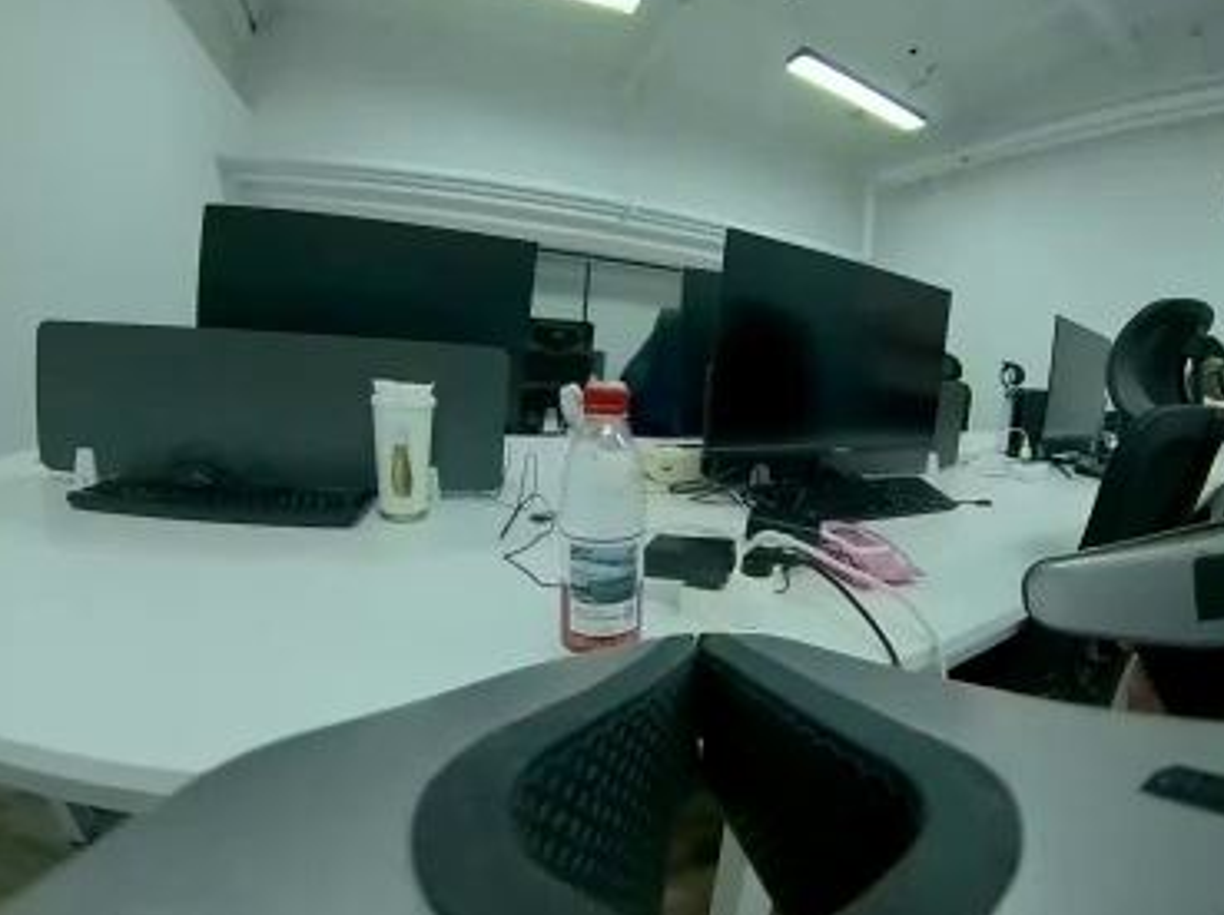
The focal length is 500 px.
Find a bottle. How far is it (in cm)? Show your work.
Position in the image: (602, 525)
Endpoints: (558, 517), (645, 517)
Size in pixels = 645 - 558 = 87 px
Real size: about 5.9 cm
Depth = focal length * real size / size in pixels = 500 * 5.9 / 87 = 33.9 cm
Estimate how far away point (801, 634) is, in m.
0.453
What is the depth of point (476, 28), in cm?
285.5
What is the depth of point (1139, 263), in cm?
244.4
